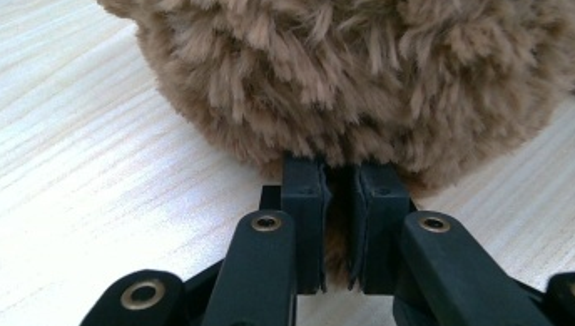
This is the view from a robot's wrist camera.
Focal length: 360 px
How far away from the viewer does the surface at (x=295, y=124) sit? approx. 3.3 inches
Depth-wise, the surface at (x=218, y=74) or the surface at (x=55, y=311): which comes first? the surface at (x=218, y=74)
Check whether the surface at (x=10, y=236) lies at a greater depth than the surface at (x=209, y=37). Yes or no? yes
